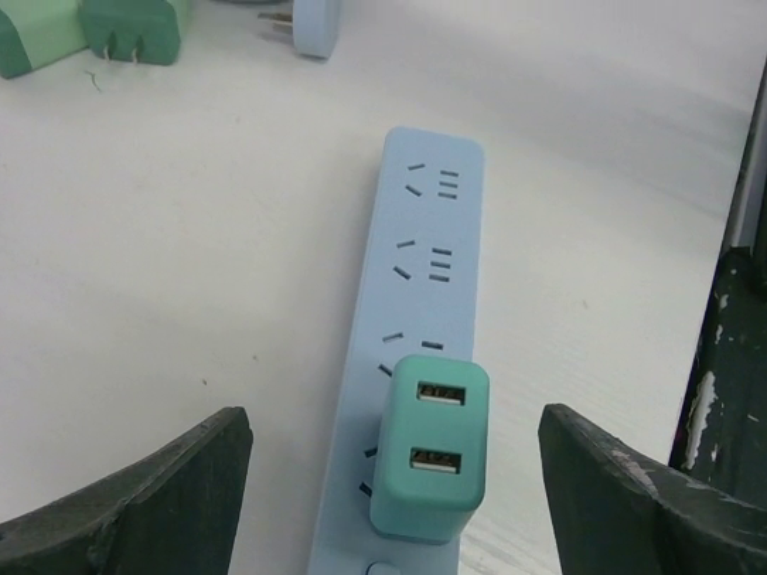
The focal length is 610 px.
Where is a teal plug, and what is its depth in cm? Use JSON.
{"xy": [429, 480], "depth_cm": 14.5}
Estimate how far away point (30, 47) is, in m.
0.278
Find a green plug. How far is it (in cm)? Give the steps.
Location: (132, 27)
Endpoints: (84, 32), (184, 32)
Apparent size = 184 - 84 = 100 px
Physical size ≈ 4.7 cm
Distance = focal length * physical size / apparent size = 610 * 4.7 / 100 = 28.7 cm
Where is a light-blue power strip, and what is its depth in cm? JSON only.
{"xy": [416, 305], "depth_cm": 22.3}
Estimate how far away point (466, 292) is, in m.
0.228
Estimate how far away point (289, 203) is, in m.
0.273
